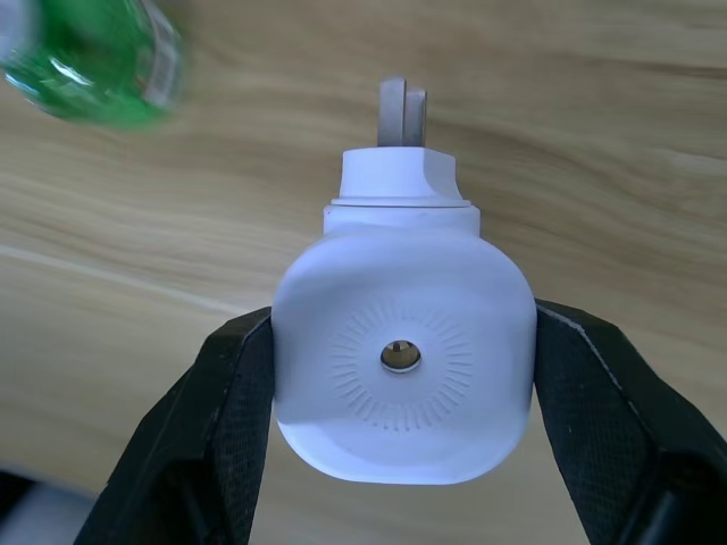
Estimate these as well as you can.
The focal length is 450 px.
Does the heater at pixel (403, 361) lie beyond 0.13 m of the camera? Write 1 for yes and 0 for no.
0
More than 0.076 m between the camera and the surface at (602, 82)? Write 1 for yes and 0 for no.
1
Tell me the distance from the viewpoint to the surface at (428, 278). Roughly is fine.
0.09 m
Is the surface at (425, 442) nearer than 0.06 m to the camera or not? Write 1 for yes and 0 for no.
0
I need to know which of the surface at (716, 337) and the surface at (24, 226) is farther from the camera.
The surface at (24, 226)
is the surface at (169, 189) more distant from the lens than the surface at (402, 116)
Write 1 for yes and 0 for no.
1
